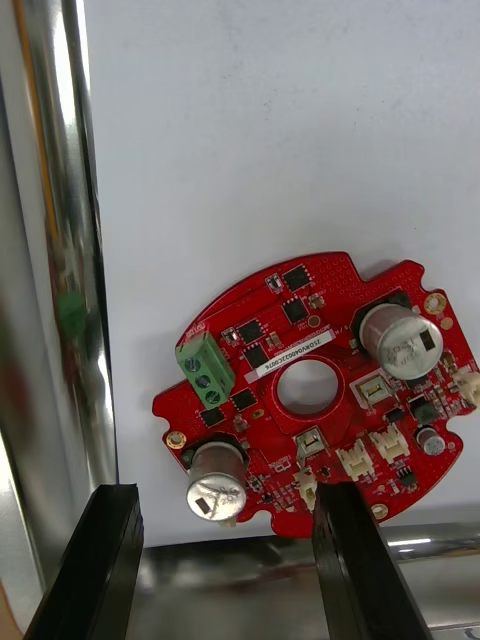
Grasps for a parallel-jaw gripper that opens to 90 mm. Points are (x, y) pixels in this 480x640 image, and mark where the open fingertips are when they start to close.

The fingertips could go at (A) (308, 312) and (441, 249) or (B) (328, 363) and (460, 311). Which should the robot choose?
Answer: B

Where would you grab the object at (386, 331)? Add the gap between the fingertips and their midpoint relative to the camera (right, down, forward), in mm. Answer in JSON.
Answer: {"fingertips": [[344, 388], [439, 276]], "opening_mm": 39, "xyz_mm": [43, 6, 105]}

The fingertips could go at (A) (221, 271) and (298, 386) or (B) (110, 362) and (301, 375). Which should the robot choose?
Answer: B

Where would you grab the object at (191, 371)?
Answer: [[160, 393], [258, 332]]

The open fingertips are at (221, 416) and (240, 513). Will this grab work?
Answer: Yes

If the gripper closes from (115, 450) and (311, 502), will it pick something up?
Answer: Yes

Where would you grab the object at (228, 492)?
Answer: [[154, 465], [282, 470]]

